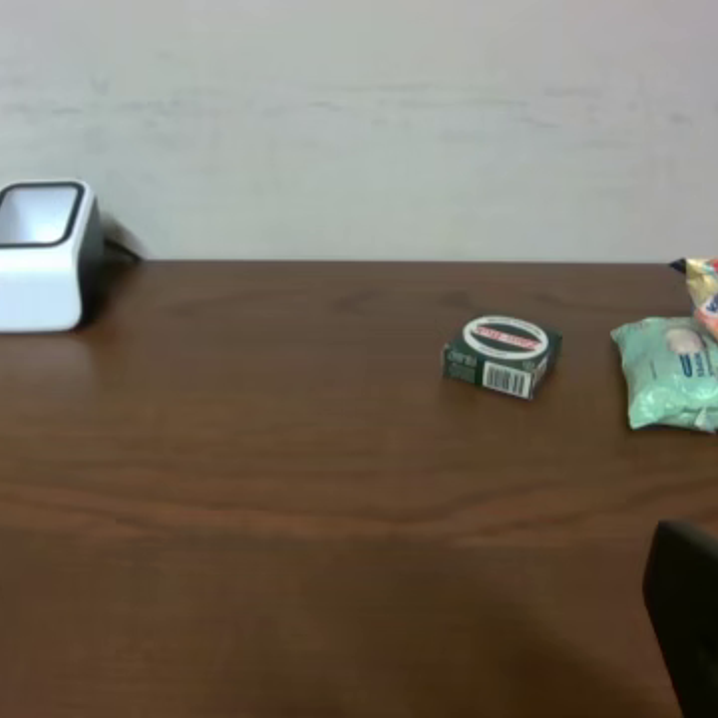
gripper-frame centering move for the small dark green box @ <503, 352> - 5 inches right, 4 inches down
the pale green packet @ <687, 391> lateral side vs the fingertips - right
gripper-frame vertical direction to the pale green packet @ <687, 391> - down
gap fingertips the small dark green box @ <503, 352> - 14 inches
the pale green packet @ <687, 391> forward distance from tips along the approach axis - 10 inches
